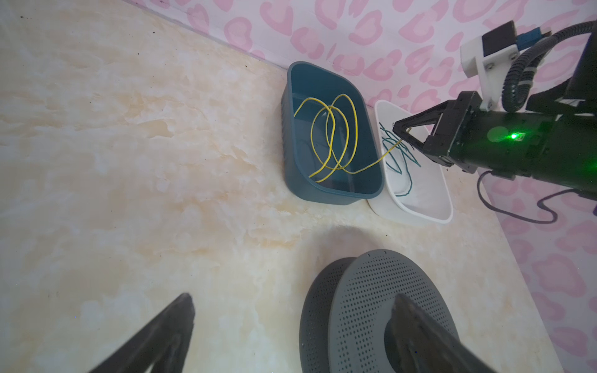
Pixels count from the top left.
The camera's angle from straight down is 37 degrees.
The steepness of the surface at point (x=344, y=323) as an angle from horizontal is 1 degree.
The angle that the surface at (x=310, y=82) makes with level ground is 82 degrees.
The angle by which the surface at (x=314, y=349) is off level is 72 degrees.
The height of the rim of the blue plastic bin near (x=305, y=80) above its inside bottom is 6.4cm.
